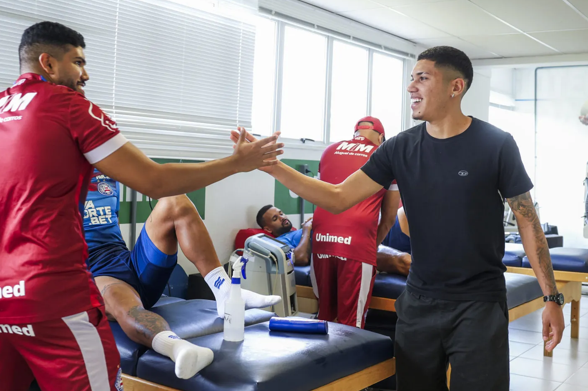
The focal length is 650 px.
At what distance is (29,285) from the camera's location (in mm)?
1502

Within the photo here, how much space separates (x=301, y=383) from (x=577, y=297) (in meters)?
3.84

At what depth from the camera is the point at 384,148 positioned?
2.41 metres

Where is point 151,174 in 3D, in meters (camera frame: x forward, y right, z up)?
(1.67, -0.37, 0.06)

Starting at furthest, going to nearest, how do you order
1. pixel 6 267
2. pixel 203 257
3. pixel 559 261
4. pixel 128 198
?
pixel 559 261
pixel 128 198
pixel 203 257
pixel 6 267

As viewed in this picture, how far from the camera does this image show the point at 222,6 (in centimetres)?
452

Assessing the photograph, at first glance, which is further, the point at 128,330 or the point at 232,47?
the point at 232,47

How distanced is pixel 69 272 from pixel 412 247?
122cm

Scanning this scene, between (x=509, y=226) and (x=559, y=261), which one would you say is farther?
(x=509, y=226)

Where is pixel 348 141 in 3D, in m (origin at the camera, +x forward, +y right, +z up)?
(3.48, 0.29, 0.28)

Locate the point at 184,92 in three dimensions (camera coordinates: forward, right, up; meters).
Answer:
(4.23, -0.72, 0.67)

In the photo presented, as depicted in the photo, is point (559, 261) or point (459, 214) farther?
point (559, 261)

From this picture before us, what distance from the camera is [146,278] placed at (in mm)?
2486

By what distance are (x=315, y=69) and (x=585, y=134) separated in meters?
4.42

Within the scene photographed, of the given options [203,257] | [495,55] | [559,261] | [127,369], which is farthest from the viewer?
[495,55]

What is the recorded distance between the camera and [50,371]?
155 centimetres

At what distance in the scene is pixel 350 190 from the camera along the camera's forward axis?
248 centimetres

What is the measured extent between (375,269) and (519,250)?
7.87ft

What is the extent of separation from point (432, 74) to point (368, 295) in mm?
1404

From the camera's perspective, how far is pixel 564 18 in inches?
229

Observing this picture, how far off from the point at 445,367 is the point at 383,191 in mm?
1257

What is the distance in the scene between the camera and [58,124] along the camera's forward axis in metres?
1.56

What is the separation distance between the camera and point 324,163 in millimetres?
3492
